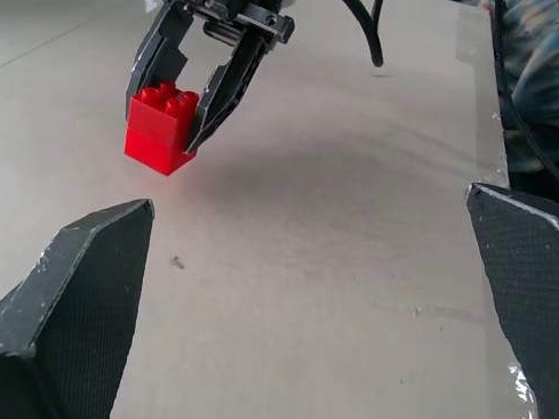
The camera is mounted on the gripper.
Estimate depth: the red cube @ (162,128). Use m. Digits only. 0.245
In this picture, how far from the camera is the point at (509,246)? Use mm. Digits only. 85
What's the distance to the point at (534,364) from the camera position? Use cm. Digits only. 7.7
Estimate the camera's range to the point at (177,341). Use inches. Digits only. 7.8
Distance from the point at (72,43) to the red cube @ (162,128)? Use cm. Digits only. 21.1
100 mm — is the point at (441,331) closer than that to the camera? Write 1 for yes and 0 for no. 0
